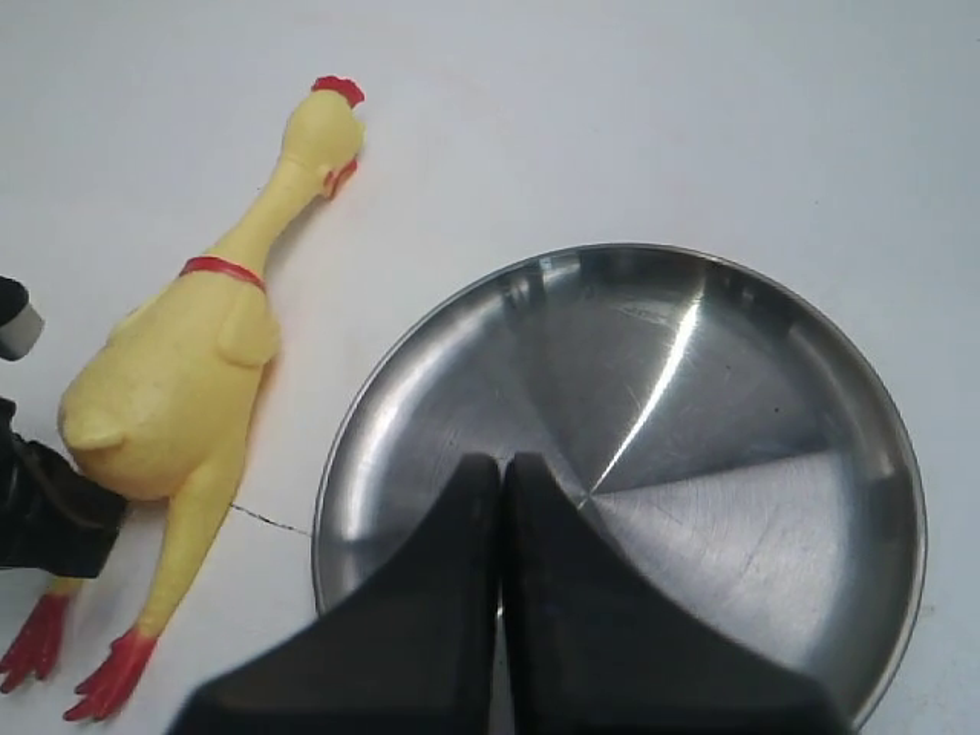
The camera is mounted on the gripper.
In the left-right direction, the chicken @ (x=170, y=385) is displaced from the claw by 15.1cm left.
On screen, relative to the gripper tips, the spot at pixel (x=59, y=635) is lower.
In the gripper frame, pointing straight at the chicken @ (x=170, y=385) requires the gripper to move down.
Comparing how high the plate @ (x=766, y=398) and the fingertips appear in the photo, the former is higher.
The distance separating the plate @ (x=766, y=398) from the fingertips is 25.4cm.
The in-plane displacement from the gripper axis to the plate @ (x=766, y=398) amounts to 12.6cm right and 7.2cm down.
